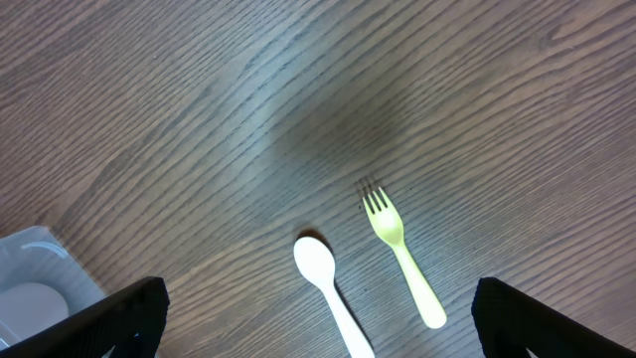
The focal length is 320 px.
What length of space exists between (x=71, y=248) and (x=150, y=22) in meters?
0.22

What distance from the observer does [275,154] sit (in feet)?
0.89

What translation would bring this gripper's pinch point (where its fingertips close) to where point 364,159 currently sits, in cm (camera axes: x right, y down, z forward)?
(4.1, -5.0, 17.8)

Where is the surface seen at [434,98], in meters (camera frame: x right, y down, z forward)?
(0.096, -0.063, 0.259)

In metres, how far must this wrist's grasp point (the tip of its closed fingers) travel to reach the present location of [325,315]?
0.24

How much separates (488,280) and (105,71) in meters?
0.29

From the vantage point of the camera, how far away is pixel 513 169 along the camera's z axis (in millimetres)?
274

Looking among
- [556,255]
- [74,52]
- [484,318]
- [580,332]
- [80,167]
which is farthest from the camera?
[556,255]

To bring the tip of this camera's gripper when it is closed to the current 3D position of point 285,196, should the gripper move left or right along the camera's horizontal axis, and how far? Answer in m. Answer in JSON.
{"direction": "left", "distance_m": 0.026}

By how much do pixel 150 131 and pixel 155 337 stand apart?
0.707 ft

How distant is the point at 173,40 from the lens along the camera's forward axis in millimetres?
248

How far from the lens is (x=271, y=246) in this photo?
0.29m

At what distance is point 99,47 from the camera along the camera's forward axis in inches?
9.80

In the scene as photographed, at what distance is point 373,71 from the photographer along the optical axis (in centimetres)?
25.3

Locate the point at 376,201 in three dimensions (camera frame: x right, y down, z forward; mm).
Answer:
(53, 21, 280)

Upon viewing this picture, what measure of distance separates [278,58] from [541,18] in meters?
0.20

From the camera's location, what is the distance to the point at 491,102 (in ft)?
0.85

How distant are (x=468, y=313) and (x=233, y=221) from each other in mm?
244

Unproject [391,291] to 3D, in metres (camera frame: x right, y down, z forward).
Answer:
(0.072, 0.109, 0.308)

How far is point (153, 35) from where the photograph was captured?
0.25 meters

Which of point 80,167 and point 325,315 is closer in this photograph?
point 80,167

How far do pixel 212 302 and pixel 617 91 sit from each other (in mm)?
396

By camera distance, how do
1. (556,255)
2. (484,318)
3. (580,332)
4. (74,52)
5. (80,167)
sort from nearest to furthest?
(580,332) → (484,318) → (74,52) → (80,167) → (556,255)

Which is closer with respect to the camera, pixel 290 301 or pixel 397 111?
pixel 397 111

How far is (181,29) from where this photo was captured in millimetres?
245

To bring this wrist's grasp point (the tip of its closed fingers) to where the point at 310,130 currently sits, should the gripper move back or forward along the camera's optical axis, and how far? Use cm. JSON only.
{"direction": "forward", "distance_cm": 17.1}
